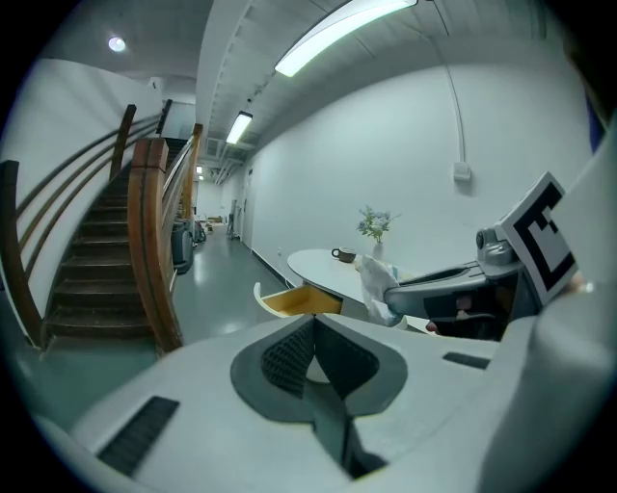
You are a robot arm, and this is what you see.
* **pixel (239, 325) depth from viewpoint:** 1070 mm.
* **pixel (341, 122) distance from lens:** 1064 mm.
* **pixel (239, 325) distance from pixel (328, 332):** 1326 mm.
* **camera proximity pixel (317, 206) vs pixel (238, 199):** Pixel (317, 206).
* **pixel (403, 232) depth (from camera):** 769 mm.
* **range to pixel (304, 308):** 697 mm.
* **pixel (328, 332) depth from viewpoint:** 83 mm.
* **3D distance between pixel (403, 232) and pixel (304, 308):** 702 mm.
